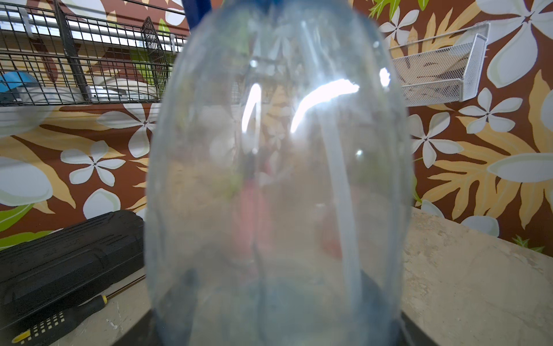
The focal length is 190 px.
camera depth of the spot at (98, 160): 41.4 cm.
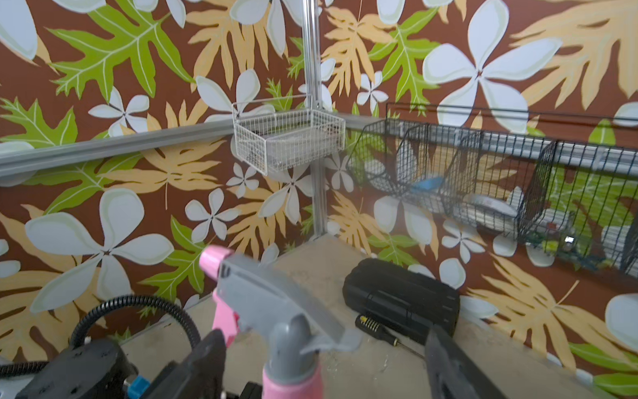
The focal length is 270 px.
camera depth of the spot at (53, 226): 53.5 cm.
